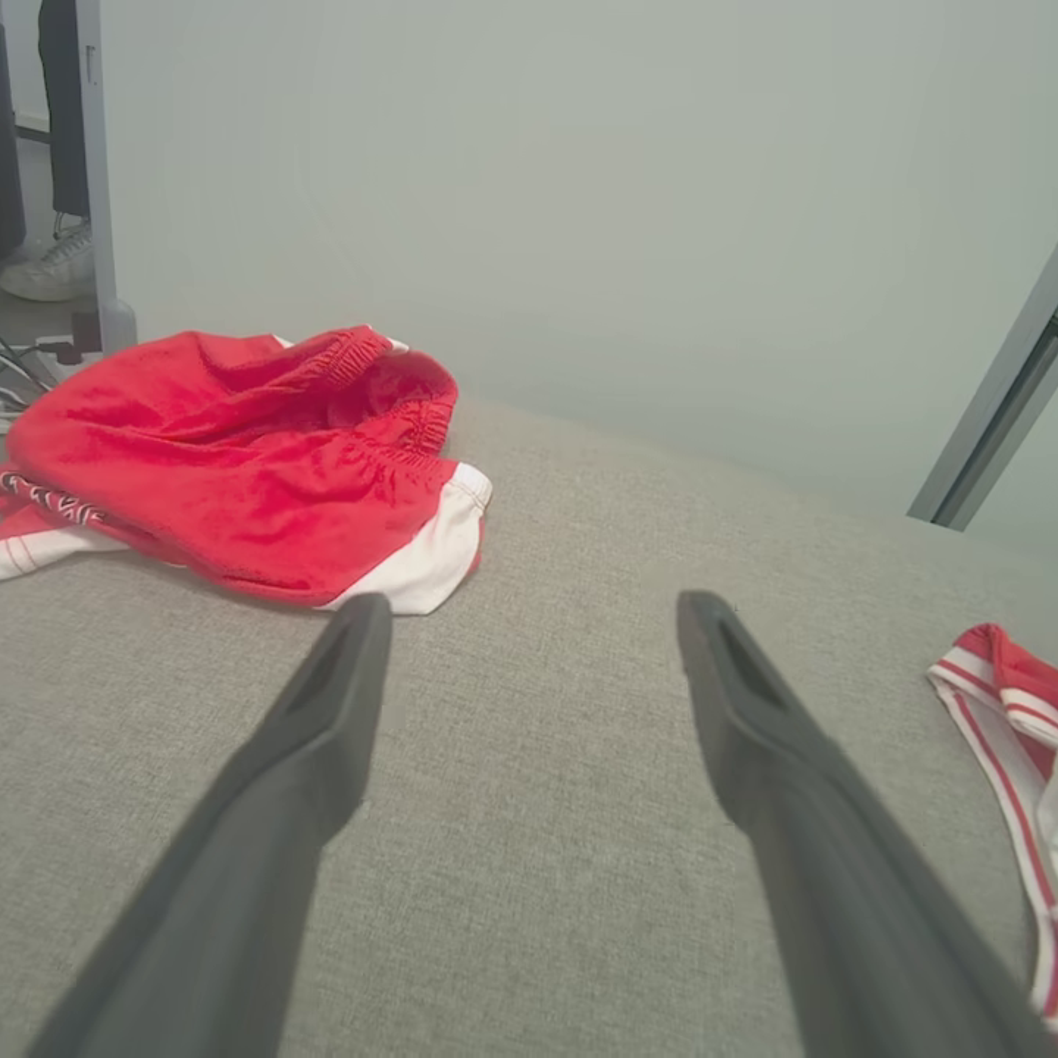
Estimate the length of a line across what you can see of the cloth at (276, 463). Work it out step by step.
Physical span ≈ 20.9 cm
Endpoints: (8, 446), (485, 477)
Span in the image = sqrt((485 - 8)^2 + (477 - 446)^2) = 478 px
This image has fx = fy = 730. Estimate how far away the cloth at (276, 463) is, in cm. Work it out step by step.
Depth = focal length * physical span / span in the image = 730 * 20.9 / 478 = 31.9 cm
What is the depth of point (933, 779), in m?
0.273
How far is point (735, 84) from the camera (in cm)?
63.9
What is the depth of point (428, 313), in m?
0.795
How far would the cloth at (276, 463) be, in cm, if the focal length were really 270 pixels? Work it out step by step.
Depth = focal length * physical span / span in the image = 270 * 20.9 / 478 = 11.8 cm
